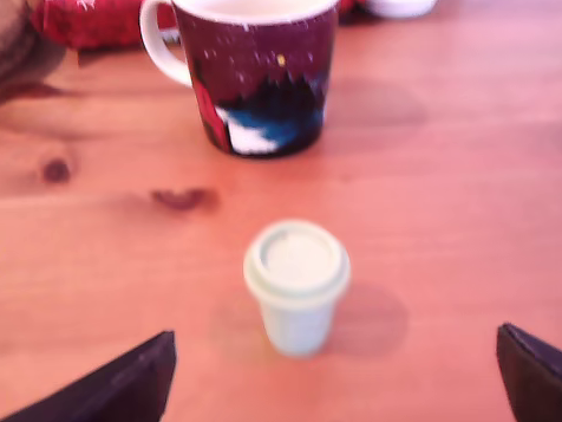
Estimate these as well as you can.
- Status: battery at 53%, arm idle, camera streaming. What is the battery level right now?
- 53%
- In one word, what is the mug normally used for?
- Drinking
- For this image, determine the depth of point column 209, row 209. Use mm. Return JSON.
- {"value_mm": 266}
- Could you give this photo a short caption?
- A small pale lidded container stands on a wooden table in front of a dark patterned mug.
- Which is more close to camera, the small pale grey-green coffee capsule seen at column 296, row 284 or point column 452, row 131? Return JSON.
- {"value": "small pale grey-green coffee capsule seen at column 296, row 284"}
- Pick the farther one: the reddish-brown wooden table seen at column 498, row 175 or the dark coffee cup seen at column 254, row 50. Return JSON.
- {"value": "reddish-brown wooden table"}
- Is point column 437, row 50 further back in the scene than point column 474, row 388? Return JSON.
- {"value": true}
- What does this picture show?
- It shows a slightly blurry wooden tabletop with a small pale cup-shaped object, a decorated mug behind it, and dark gripper tips at the lower edges.
